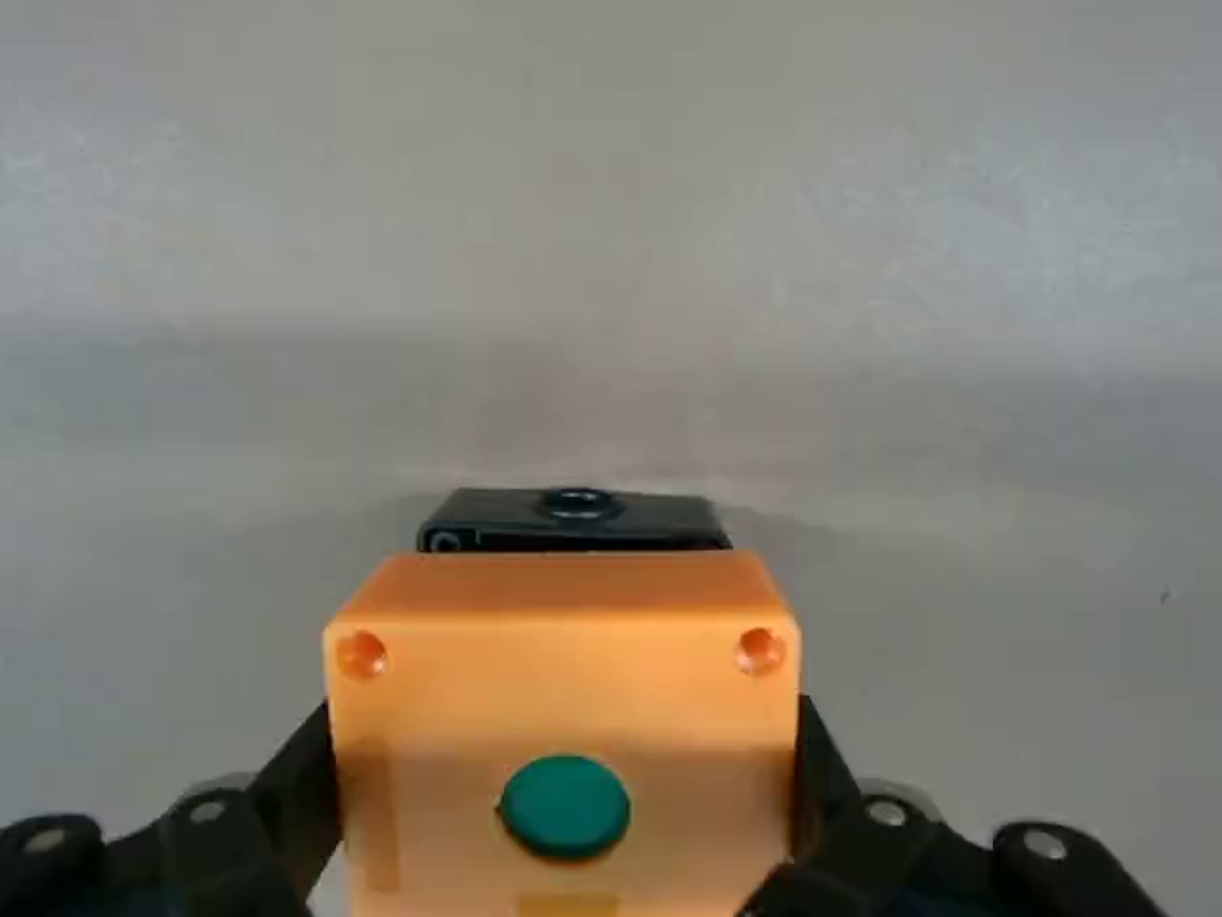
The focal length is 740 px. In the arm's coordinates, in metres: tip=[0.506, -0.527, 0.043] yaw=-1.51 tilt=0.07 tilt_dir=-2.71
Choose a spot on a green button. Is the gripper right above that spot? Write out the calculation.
Green button: pixel (564, 809)
Going straight down, the gripper lands at: (575, 709)
Gap right in the image ≈ 0.000 m
Gap up in the image ≈ 0.002 m
Image right, in the arm's axes = (cos(yaw), sin(yaw)) = (cos(-1.51), sin(-1.51)) = (0.061, -0.998)
Image up, in the arm's axes = (-sin(yaw), cos(yaw)) = (0.998, 0.061)
Move = gap right × image right + gap up × image up = 0.000 × (0.061, -0.998) + 0.002 × (0.998, 0.061) = (0.002, 0.000) m
New position = tip + move = (0.506, -0.527) + (0.002, 0.000) = (0.508, -0.527) m
Length of the move = √(0.002² + 0.000²) = 0.002 m
Lined up (within 0.02 m)? 0.002 < 0.02, so yes
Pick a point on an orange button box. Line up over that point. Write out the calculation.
Orange button box: pixel (564, 669)
Going straight down, the gripper lands at: (575, 709)
Gap right in the image ≈ 0.001 m
Gap up in the image ≈ 0.026 m
Image right, in the arm's axes = (cos(yaw), sin(yaw)) = (cos(-1.51), sin(-1.51)) = (0.061, -0.998)
Image up, in the arm's axes = (-sin(yaw), cos(yaw)) = (0.998, 0.061)
Move = gap right × image right + gap up × image up = 0.001 × (0.061, -0.998) + 0.026 × (0.998, 0.061) = (0.026, 0.001) m
New position = tip + move = (0.506, -0.527) + (0.026, 0.001) = (0.532, -0.526) m
Length of the move = √(0.026² + 0.001²) = 0.026 m
Lined up to begin with (within 0.02 m)? 0.026 ≥ 0.02, so no
